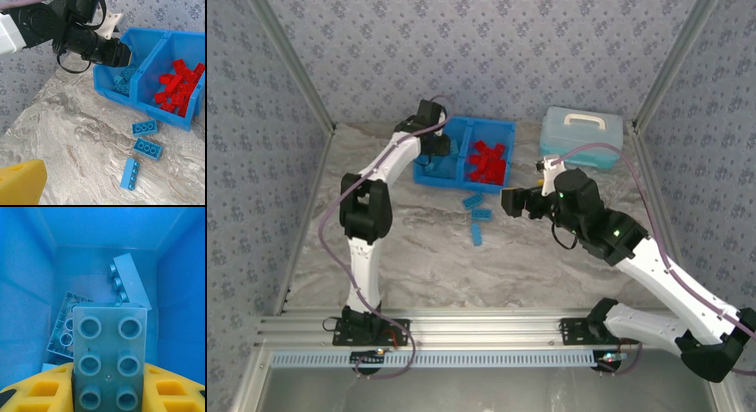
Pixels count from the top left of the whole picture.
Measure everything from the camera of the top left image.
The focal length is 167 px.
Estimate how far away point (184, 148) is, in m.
0.39
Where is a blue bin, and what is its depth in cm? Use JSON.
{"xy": [170, 118], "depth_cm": 38.4}
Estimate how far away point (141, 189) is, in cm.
36.7
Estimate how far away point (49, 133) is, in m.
0.56
